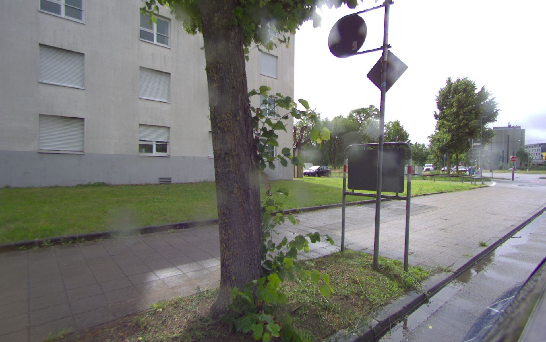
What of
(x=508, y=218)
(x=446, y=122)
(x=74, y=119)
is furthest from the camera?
(x=446, y=122)

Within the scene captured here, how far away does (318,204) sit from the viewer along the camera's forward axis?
867cm

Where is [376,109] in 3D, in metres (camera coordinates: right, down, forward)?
(22.30, -11.69, 58.61)

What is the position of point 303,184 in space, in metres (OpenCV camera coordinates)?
(1.74, 0.85, 14.59)

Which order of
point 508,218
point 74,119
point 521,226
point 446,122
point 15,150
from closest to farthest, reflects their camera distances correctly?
point 521,226
point 508,218
point 15,150
point 74,119
point 446,122

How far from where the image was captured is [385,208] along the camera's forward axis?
9.24 m

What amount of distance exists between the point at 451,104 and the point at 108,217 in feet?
125

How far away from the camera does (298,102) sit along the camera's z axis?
272 centimetres

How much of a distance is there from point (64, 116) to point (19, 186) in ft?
10.3

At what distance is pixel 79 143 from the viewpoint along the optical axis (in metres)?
12.2

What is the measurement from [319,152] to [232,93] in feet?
180

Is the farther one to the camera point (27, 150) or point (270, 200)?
point (27, 150)

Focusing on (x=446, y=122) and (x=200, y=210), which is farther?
(x=446, y=122)

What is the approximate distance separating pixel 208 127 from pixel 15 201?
9663mm

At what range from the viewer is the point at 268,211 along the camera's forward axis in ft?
24.0

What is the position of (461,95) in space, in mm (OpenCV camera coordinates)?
(21837, -7904, 32162)

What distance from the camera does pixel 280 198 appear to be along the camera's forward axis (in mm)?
9603

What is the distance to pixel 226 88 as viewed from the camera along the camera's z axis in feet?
7.72

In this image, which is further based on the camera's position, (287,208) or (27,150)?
(27,150)

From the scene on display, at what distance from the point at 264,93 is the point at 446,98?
3844 cm

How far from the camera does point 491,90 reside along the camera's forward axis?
32085 millimetres

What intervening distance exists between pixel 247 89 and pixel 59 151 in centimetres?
1248

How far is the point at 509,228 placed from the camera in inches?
265
